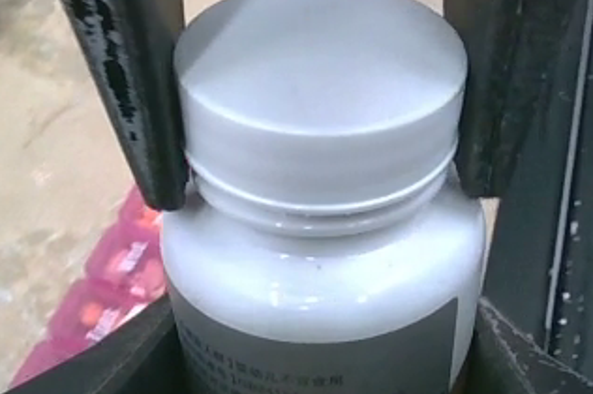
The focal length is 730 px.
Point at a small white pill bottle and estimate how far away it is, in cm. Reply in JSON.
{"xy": [323, 248], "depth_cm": 9.4}
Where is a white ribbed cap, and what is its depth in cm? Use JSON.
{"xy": [318, 87], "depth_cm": 8.9}
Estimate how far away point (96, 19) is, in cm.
7.8
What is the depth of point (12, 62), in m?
0.383
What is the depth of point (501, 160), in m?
0.099
